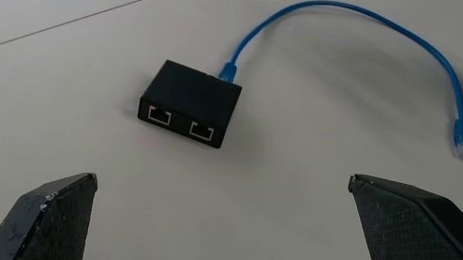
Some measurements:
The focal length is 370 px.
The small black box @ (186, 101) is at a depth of 20.8 centimetres.
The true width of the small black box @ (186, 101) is 4.9 centimetres.
